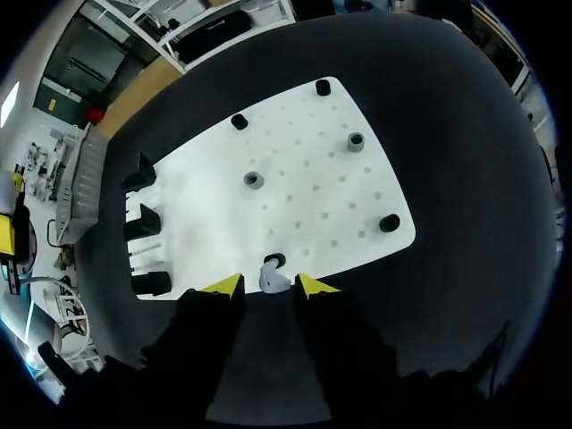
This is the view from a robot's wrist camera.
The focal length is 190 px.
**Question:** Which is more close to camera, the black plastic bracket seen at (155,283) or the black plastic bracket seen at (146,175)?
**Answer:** the black plastic bracket seen at (155,283)

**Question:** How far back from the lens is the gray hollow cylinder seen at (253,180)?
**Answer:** 13.9 centimetres

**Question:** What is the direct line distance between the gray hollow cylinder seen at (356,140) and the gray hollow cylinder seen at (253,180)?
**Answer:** 8.1 centimetres

